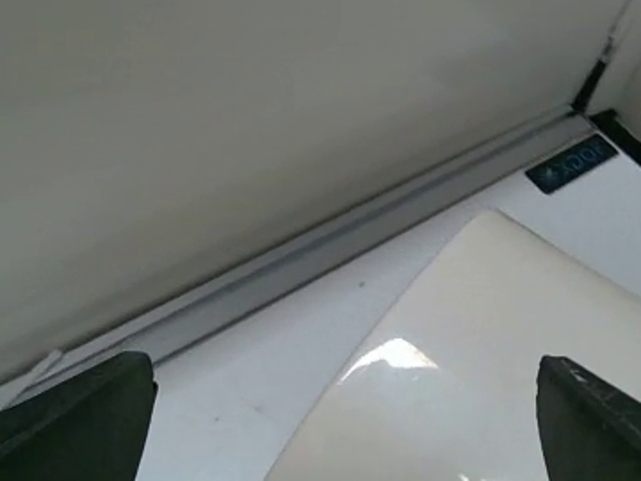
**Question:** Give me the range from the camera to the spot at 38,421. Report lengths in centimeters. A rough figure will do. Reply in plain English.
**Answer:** Relative to the camera, the spot at 38,421 sits at a depth of 10 centimeters.

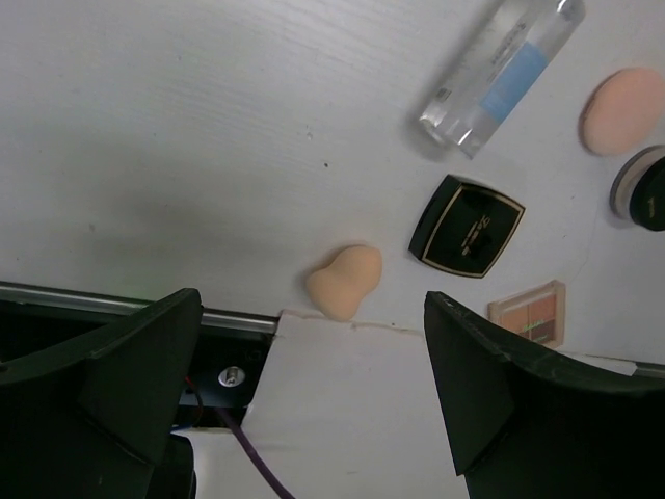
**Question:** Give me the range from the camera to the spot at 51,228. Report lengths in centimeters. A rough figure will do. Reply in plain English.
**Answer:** Relative to the camera, the spot at 51,228 sits at a depth of 24 centimeters.

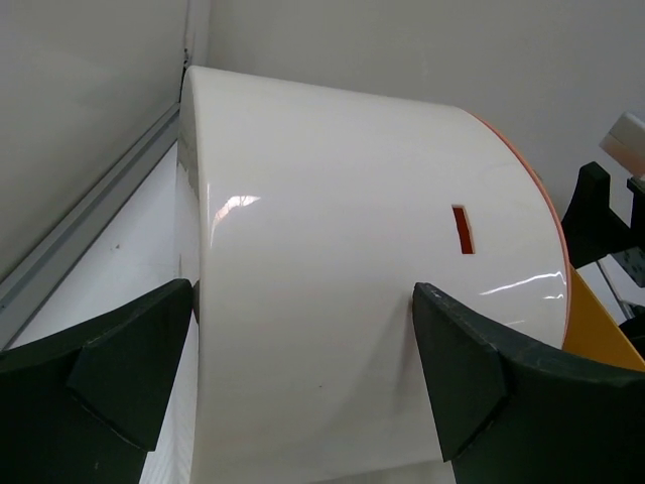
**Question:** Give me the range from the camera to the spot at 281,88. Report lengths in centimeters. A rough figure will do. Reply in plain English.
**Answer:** Relative to the camera, the spot at 281,88 sits at a depth of 18 centimeters.

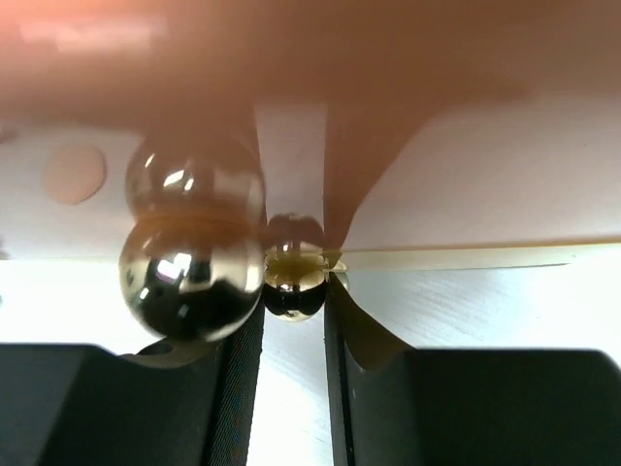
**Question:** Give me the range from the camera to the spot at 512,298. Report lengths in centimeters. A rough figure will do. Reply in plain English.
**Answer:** Relative to the camera, the spot at 512,298 sits at a depth of 24 centimeters.

